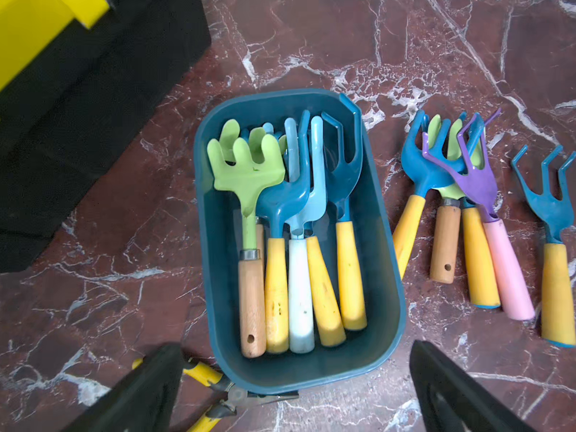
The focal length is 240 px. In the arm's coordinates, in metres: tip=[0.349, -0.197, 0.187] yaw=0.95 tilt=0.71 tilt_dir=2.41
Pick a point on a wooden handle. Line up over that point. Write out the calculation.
Wooden handle: pixel (251, 282)
Spot straight below the gripper: (281, 309)
Error right in the picture ≈ -0.028 m
Error up in the picture ≈ 0.023 m
Picture right, in the arm's axes = (cos(yaw), sin(yaw)) = (cos(0.95), sin(0.95)) = (0.582, 0.813)
Picture up, in the arm's axes = (-sin(yaw), cos(yaw)) = (-0.813, 0.582)
Move = error right · picture right + error up · picture up = -0.028 · (0.582, 0.813) + 0.023 · (-0.813, 0.582) = (-0.035, -0.009) m
Goal = tip + move = (0.349, -0.197) + (-0.035, -0.009) = (0.314, -0.206) m
Length of the move = √((-0.035)² + (-0.009)²) = 0.036 m
Already lined up (within 0.02 m)? 0.036 ≥ 0.02, so no
